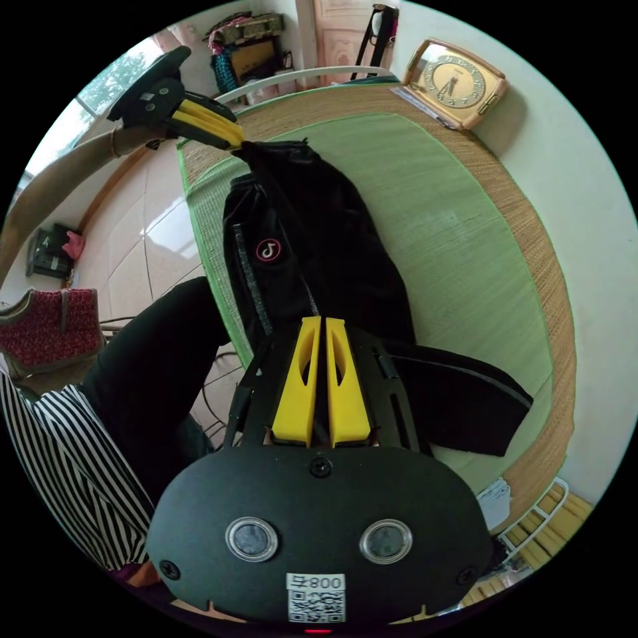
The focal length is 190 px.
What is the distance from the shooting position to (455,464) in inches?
9.61

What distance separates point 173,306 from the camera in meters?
0.276

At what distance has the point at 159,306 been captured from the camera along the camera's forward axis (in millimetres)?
266
